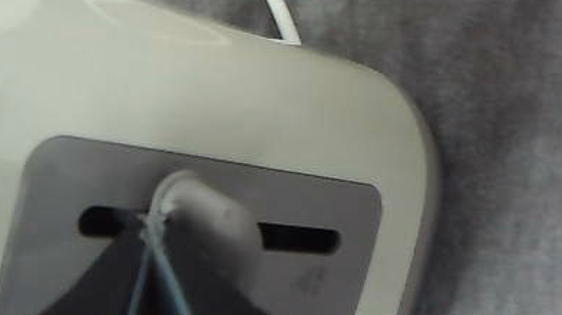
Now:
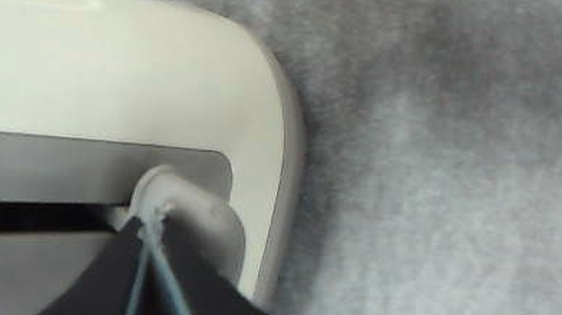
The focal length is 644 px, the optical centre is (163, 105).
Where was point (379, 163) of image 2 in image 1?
[516, 202]
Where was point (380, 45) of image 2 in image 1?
[516, 92]
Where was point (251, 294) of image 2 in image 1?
out of view
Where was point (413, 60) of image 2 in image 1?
[550, 107]
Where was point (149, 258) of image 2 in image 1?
on the gripper
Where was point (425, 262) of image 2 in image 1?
out of view
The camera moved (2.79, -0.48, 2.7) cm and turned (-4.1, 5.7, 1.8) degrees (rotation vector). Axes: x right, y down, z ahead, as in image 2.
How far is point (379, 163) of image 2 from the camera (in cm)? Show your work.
Match in image 1: (516, 202)
Lens distortion: small
With the camera's turn undone = (516, 202) rotated by (4.1, -5.7, -1.8) degrees = (436, 142)
Disparity in x = 436 - 379 = 57 px
Pixels from centre = 436 - 163 = 273 px
Depth = (focal length * move right - pixels from centre * move ahead) / disparity = (644 * 2.79 - 273 * 2.7) / 57 = (1796.76 - 737.1) / 57 = 1059.66 / 57 = 18.6 cm
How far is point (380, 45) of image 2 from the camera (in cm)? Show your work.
Match in image 1: (516, 92)
Lens distortion: small
With the camera's turn undone = (516, 92) rotated by (4.1, -5.7, -1.8) degrees = (437, 38)
Disparity in x = 437 - 380 = 57 px
Pixels from centre = 437 - 163 = 274 px
Depth = (focal length * move right - pixels from centre * move ahead) / disparity = (644 * 2.79 - 274 * 2.7) / 57 = (1796.76 - 739.8) / 57 = 1056.96 / 57 = 18.5 cm
